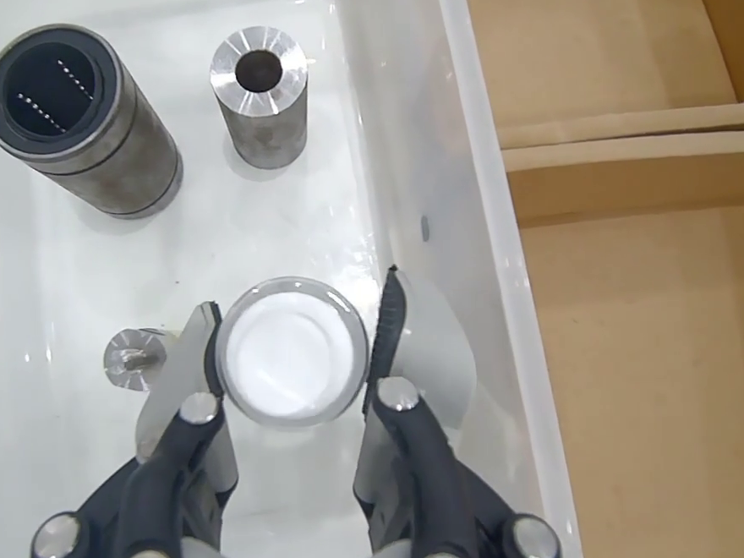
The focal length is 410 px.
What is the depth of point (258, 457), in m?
0.20
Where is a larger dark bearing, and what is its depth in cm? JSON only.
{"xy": [84, 123], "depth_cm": 13.3}
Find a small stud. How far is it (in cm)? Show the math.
Pixel: (129, 358)
Endpoints: (118, 386), (149, 329)
Size in pixels = √((149 - 118)² + (386 - 329)²) = 65 px
Real size ≈ 2.4 cm
Distance from the camera = focal length · real size / size in pixels = 410 · 2.4 / 65 = 15.1 cm
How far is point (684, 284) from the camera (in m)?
0.20
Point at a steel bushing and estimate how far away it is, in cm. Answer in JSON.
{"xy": [259, 100], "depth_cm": 15.3}
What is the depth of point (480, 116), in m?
0.10
